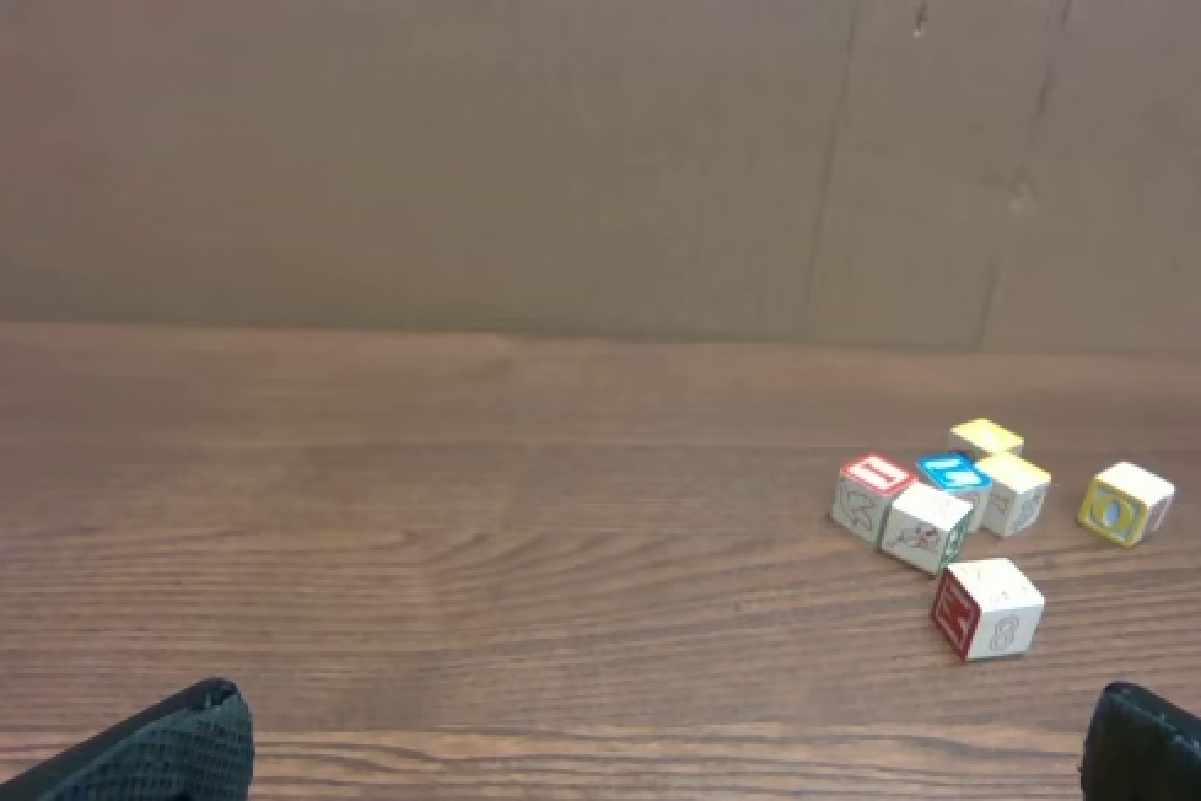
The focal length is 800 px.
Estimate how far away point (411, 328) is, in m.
0.62
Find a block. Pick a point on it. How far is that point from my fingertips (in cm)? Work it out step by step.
Where the fingertips would meet: pixel (650, 727), depth ~ 9.5 cm
Block: pixel (988, 603), depth ~ 32.6 cm
Ahead = object depth - fingertip depth = 32.6 - 9.5 = 23.1 cm
Right of the fingertips ~ 13.6 cm
Down from the fingertips ~ 3.1 cm
Straight-line distance = sqrt(ahead**2 + right**2 + down**2) = sqrt(23.1**2 + 13.6**2 + 3.1**2) = 27.0 cm
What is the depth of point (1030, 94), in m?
0.55
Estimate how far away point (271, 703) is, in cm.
29.8
